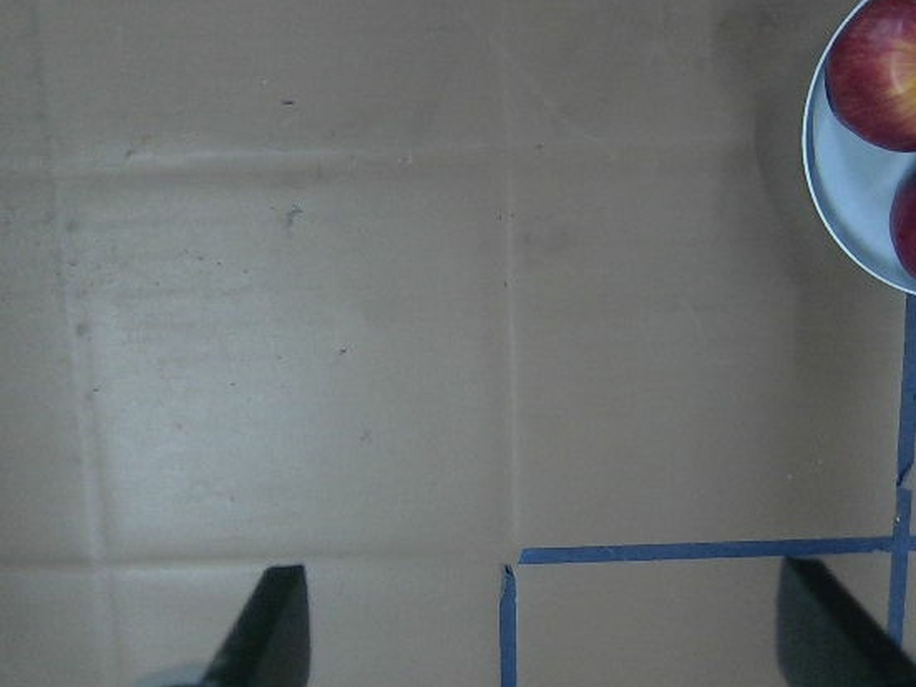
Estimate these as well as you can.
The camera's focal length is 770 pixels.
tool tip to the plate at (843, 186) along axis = 272 mm.
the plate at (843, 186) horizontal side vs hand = Right.
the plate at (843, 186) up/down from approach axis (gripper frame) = Up by 94 mm.
